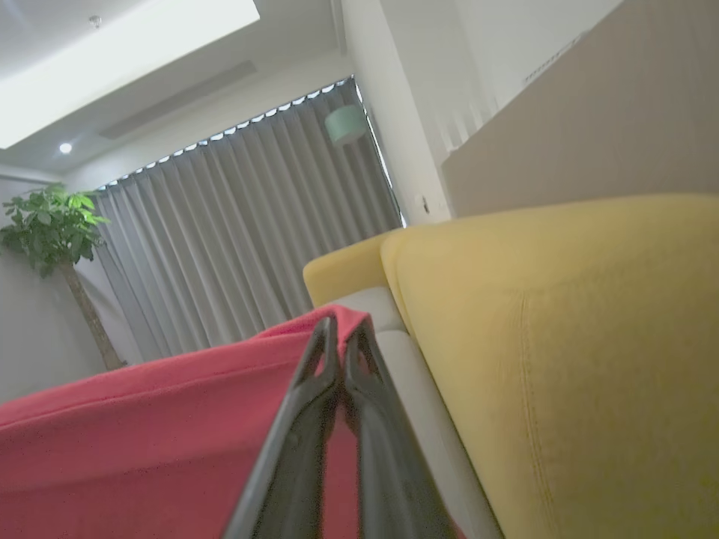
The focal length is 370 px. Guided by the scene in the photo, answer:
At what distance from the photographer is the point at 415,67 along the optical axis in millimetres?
1594

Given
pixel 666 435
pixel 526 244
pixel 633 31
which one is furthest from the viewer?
pixel 633 31

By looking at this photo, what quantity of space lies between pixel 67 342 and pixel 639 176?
377.5cm

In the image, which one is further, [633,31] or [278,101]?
[278,101]

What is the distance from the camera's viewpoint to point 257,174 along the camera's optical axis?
3.637 metres

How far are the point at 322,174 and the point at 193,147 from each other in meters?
1.310

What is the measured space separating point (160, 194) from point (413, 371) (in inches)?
141.41

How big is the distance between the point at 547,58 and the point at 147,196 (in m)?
3.736

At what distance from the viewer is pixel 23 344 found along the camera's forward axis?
252.5cm

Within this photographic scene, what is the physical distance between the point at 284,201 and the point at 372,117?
1.124 metres

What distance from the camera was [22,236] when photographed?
8.841ft

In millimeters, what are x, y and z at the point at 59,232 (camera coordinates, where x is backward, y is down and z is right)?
(-2829, -306, -2422)

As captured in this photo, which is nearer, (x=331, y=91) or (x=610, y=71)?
(x=610, y=71)

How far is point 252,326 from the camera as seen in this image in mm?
3679

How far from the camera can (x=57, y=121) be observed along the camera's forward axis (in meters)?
2.819

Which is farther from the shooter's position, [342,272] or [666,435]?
[342,272]

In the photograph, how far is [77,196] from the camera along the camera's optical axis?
9.904 ft

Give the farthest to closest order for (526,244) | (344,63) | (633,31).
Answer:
(344,63) > (633,31) > (526,244)

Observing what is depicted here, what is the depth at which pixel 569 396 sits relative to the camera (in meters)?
0.291

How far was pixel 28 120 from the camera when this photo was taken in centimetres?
273.7

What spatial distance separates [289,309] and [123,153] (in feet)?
7.510

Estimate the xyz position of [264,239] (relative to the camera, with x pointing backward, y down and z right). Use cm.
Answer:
(-367.2, -30.0, -95.1)

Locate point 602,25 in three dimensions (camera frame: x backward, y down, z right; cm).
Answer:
(-51.0, -32.0, 31.8)
